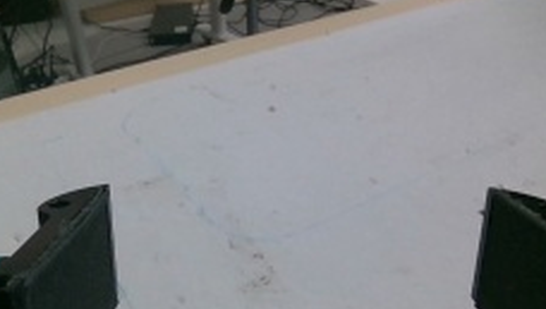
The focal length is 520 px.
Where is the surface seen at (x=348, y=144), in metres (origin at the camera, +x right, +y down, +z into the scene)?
(0.045, -0.005, 0.320)

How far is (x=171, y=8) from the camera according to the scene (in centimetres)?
248.1

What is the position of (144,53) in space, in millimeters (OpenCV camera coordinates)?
(-530, -411, 2147)

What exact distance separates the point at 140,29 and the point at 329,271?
2.35 metres

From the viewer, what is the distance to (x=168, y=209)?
270mm

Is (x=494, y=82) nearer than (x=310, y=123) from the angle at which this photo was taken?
No

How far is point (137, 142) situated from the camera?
329mm

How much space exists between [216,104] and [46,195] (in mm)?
136

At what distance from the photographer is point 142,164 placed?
307mm

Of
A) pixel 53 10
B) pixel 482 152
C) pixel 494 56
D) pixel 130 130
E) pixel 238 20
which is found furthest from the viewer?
pixel 53 10

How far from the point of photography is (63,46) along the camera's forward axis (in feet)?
6.91

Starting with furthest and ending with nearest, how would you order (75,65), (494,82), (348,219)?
(75,65)
(494,82)
(348,219)

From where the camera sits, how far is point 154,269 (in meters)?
0.23

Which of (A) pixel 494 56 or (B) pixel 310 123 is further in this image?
(A) pixel 494 56

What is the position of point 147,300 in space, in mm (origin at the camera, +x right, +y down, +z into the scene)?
(-54, 63, 216)

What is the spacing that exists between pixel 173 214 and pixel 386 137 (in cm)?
14.1

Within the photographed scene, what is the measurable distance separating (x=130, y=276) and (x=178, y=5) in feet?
7.99

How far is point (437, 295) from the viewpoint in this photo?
21.7 cm

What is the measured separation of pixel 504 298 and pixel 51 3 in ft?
9.11

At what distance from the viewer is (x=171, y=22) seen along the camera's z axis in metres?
2.34

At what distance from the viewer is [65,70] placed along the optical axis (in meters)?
1.91

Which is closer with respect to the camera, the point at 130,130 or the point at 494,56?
the point at 130,130
